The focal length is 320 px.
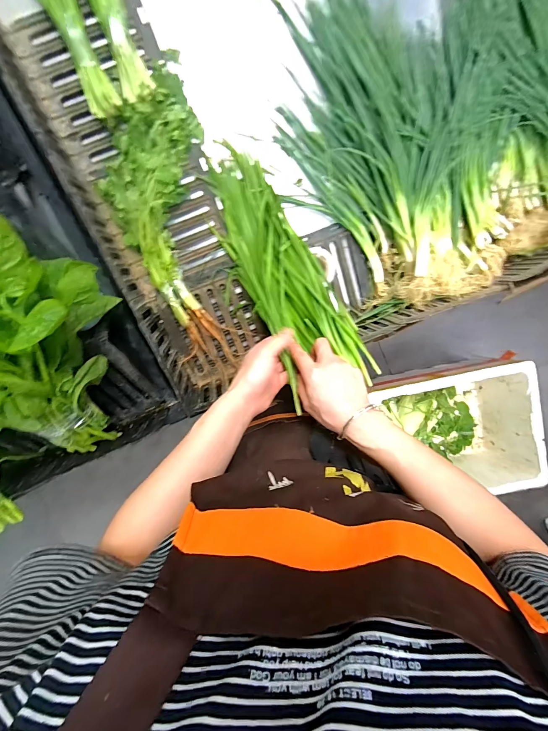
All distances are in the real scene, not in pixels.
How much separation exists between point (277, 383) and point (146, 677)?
0.33 m

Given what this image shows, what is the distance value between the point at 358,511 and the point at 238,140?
52.6 cm

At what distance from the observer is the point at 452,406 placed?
1.39m

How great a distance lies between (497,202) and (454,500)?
0.50 meters

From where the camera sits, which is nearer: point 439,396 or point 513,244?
point 513,244

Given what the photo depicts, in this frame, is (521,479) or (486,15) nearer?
(486,15)

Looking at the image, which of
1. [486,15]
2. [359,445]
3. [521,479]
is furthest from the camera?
[521,479]

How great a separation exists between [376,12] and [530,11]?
0.23m

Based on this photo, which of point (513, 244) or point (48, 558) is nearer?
point (48, 558)

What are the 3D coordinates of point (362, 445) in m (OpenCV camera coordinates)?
(0.102, 0.092, 0.362)

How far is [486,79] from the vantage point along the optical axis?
0.46 m

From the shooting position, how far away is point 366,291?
0.57 meters

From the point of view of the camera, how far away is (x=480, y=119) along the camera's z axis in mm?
482

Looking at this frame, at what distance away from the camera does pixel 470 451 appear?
54.78 inches

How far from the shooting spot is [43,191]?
17.39 inches

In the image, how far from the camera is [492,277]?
529mm

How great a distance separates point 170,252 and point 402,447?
431mm

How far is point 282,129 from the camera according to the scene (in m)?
0.49

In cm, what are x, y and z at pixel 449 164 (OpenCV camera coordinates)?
(26.2, -30.0, 47.3)

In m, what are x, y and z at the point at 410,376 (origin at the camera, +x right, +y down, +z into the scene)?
(0.565, 0.046, 1.311)

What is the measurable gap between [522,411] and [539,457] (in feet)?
0.53

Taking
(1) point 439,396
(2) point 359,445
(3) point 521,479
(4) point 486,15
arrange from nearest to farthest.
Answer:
(2) point 359,445 → (4) point 486,15 → (3) point 521,479 → (1) point 439,396

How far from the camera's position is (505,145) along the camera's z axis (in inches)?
20.02
